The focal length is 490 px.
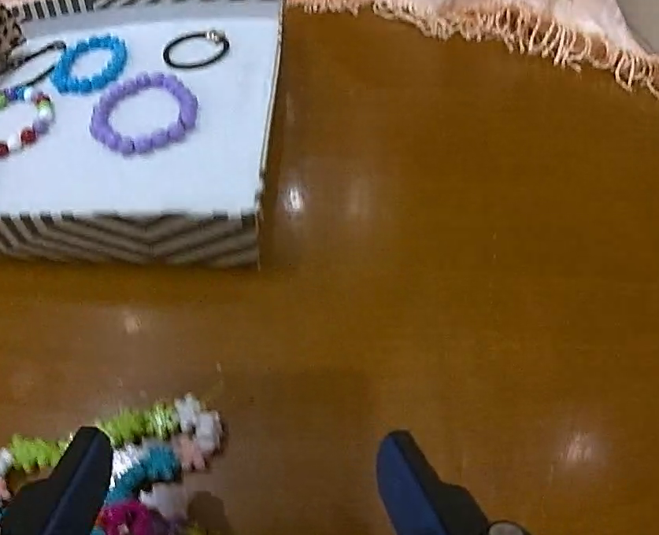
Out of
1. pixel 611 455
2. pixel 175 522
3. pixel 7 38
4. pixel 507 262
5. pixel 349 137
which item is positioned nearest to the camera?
pixel 175 522

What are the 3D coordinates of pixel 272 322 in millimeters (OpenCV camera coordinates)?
(-22, 21, 188)

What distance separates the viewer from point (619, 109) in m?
0.30

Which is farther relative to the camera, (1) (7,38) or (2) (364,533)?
(1) (7,38)

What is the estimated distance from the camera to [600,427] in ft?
0.56

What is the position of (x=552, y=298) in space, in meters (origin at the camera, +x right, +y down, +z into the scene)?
(0.103, 0.012, 0.204)

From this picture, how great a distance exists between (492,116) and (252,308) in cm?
19.1

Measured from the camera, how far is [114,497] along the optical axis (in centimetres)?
13.8

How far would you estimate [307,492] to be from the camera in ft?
0.50

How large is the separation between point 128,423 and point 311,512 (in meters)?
0.07

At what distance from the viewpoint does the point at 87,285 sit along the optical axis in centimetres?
19.1

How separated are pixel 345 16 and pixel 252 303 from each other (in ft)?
0.84

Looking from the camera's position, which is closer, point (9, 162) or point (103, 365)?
point (103, 365)

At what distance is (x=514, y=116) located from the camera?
0.911 ft

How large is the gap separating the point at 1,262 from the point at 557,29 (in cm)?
41.3

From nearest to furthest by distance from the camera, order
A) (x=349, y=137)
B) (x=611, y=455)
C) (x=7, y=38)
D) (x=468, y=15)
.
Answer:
(x=611, y=455) < (x=349, y=137) < (x=7, y=38) < (x=468, y=15)

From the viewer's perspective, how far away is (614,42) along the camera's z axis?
321mm

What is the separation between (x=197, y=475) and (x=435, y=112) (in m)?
0.23

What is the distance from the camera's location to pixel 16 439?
143mm

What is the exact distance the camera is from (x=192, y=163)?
0.23 metres

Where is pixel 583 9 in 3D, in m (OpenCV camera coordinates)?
(0.246, -0.239, 0.357)

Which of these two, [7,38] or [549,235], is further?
[7,38]

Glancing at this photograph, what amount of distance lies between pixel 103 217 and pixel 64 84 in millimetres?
162
